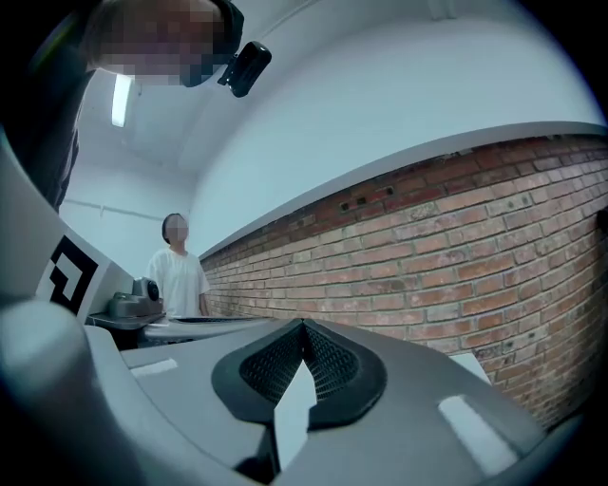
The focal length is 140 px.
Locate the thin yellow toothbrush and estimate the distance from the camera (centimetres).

This photo doesn't show any thin yellow toothbrush.

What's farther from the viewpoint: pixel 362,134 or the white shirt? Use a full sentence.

Ranking pixel 362,134 and the white shirt by depth, the farther comes out as the white shirt.

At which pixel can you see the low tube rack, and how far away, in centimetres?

This photo doesn't show any low tube rack.

